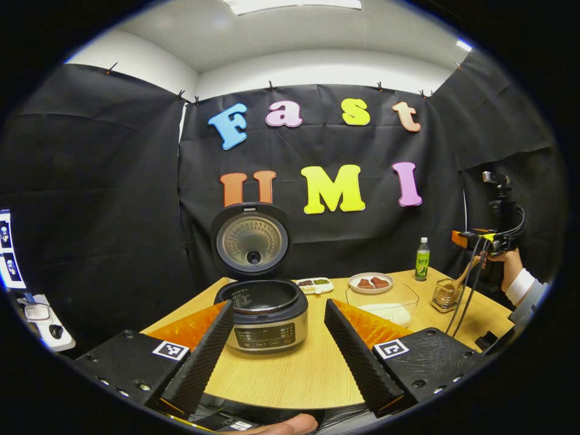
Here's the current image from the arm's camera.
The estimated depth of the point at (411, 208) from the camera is 91 cm.
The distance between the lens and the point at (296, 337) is 34 cm.
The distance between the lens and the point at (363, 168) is 96 cm.
